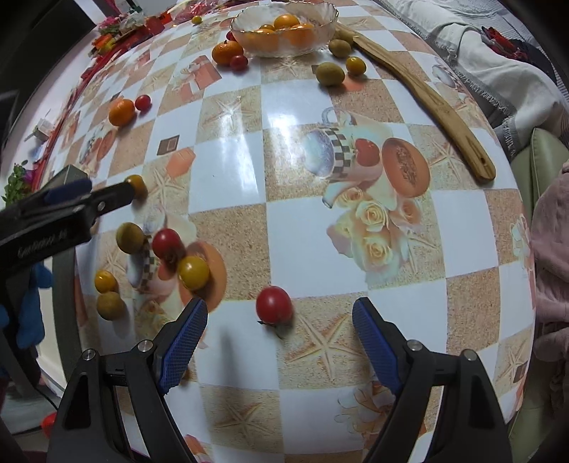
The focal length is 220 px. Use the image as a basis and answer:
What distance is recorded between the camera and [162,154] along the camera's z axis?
177 millimetres

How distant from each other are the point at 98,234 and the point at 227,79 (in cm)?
21.8

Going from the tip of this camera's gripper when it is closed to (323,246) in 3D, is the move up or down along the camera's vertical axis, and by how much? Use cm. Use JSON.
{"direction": "up", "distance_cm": 3.4}

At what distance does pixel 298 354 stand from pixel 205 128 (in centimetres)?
19.9

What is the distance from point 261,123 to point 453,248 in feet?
0.60

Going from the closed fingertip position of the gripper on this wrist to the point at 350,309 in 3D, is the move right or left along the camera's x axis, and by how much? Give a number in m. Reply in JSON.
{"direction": "right", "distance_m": 0.044}

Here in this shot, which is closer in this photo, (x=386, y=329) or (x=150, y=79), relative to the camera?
(x=386, y=329)

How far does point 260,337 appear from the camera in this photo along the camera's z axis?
0.14 metres

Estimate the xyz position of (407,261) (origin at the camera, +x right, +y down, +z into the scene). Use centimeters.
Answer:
(8.6, 1.2, 12.9)

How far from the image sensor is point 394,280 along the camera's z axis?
0.13 m

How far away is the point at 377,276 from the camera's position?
0.429 feet

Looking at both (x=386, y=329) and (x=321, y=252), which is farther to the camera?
(x=321, y=252)

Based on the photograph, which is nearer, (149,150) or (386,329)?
(386,329)

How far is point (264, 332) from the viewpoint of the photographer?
13.5cm

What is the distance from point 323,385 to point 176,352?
101mm

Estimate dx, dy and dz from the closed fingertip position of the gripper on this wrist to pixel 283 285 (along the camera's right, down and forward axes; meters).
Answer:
(0.002, -0.010, 0.010)

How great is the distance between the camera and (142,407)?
41 mm

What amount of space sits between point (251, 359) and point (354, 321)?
0.07 metres

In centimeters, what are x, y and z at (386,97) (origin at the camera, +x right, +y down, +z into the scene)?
(10.2, -13.8, 15.4)

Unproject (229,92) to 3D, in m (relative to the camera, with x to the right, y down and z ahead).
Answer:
(-0.050, -0.153, 0.180)

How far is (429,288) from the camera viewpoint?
0.12 meters

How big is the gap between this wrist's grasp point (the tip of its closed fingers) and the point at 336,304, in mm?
35

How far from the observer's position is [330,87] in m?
0.16

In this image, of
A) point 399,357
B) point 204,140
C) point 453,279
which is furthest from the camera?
point 204,140

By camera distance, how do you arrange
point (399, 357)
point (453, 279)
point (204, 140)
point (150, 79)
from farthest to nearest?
1. point (150, 79)
2. point (204, 140)
3. point (453, 279)
4. point (399, 357)

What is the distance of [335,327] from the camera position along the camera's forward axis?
0.423 ft

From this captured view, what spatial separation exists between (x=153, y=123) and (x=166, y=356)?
23.9 centimetres
